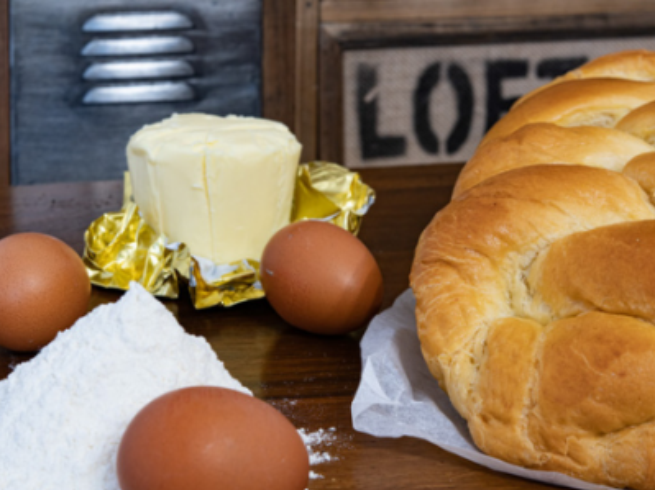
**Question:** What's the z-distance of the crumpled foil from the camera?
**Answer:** About 630 millimeters.

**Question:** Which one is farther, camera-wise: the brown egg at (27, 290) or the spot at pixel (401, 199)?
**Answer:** The spot at pixel (401, 199).

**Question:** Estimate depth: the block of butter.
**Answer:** About 635 millimeters.

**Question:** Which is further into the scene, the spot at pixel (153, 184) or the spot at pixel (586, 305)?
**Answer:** The spot at pixel (153, 184).

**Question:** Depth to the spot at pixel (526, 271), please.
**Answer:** About 525 millimeters.

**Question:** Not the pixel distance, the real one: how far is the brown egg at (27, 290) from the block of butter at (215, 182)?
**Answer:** About 104 millimeters.

